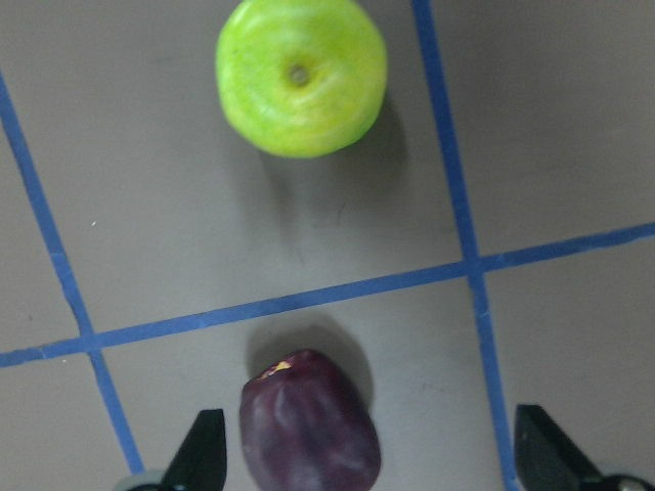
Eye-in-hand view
**Question:** Are my fingertips within 5 centimetres of the dark maroon apple at pixel (308, 430)?
**Answer:** no

**Question:** how do i move the hand so it points straight at the lime green apple at pixel (301, 63), left/right and up/down
Measure in cm. Round it. Say it as you would aloud.
**Answer:** left: two centimetres; up: thirteen centimetres

**Question:** What distance is the lime green apple at pixel (301, 63) from the camera at? Measure in cm. Round it. Say it as you would aloud.
**Answer:** twenty centimetres

